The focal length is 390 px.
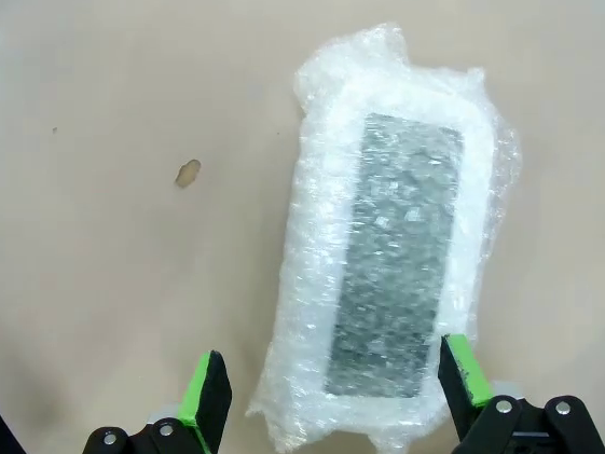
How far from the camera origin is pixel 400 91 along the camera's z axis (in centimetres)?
13.8

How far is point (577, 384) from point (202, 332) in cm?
23.4

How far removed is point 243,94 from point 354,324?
125 millimetres

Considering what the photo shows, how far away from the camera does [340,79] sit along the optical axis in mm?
140

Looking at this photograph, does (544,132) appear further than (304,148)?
Yes

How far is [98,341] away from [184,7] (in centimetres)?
19.8

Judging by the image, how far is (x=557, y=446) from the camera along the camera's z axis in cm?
7.3

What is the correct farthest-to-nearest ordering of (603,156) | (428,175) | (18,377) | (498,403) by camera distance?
(18,377) > (603,156) > (428,175) > (498,403)

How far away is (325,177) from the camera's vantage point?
0.460 ft

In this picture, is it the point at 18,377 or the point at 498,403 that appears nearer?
the point at 498,403

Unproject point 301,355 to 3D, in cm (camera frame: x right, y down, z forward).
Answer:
(-0.1, 4.9, 14.3)

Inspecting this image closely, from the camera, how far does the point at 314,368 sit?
143 millimetres

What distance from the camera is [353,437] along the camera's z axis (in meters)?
0.197

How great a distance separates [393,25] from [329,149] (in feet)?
0.328

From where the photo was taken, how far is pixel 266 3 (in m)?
0.188

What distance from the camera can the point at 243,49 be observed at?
190mm

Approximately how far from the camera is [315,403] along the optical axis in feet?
0.469

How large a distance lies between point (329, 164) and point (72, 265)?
0.529 feet

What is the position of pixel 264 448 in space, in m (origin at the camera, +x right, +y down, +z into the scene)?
(-0.023, 0.127, 0.199)

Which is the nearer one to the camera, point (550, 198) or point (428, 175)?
point (428, 175)

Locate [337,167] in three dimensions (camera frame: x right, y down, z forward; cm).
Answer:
(1.2, -2.1, 14.0)

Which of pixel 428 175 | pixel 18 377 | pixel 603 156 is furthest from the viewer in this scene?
pixel 18 377

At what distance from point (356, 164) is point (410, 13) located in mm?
111
